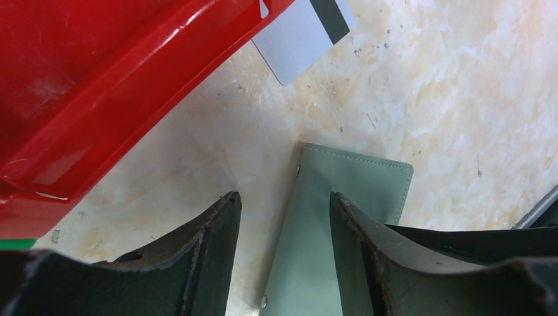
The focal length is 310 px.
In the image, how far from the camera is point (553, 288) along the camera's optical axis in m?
0.031

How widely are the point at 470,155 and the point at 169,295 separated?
24.0cm

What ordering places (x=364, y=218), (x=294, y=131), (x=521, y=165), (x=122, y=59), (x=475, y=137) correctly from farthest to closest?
(x=521, y=165)
(x=475, y=137)
(x=294, y=131)
(x=364, y=218)
(x=122, y=59)

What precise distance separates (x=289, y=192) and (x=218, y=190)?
0.130 feet

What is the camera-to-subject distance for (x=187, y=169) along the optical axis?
14.1cm

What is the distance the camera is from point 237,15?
99mm

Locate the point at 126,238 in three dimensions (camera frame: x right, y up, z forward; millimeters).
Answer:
(-68, -36, 136)

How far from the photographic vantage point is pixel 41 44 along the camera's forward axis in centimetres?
10.7

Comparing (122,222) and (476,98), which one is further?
(476,98)

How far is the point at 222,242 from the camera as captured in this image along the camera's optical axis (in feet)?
0.363

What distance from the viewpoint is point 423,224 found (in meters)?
0.223

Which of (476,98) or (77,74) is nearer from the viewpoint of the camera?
(77,74)

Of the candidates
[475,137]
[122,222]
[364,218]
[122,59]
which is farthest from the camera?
[475,137]

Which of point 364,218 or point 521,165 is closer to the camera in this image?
point 364,218

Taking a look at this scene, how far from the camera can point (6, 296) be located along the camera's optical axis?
0.031 metres

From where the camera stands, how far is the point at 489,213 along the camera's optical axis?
0.258m

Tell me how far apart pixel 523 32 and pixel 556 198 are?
183 mm

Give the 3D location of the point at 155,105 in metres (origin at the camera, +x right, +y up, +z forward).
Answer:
(-0.039, 0.017, 0.097)

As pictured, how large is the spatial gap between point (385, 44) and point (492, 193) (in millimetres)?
175

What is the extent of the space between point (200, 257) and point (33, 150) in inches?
2.00

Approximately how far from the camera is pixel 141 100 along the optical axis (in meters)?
0.092

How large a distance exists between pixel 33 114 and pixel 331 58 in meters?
0.132

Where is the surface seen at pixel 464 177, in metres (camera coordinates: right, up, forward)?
(0.144, -0.015, 0.232)
